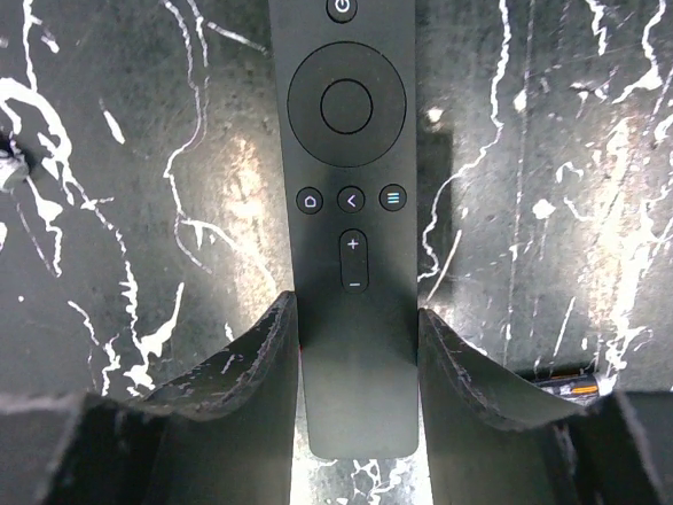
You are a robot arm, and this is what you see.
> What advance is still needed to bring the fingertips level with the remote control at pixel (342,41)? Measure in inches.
1.5 inches
